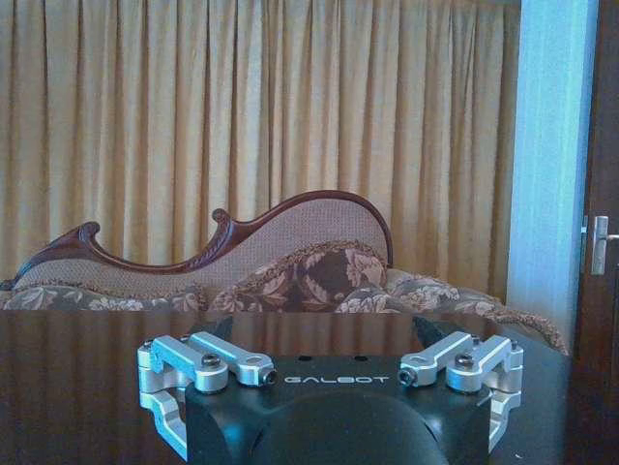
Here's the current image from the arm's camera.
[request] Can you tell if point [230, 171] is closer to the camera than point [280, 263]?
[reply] No.
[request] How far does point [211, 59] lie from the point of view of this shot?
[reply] About 2.16 m.
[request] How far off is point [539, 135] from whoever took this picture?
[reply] About 1.83 m.
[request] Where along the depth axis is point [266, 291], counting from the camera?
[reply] About 1.45 m.
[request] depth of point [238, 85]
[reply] About 2.18 m.
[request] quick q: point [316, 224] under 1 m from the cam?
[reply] No.
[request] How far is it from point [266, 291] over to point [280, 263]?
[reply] About 0.12 m.
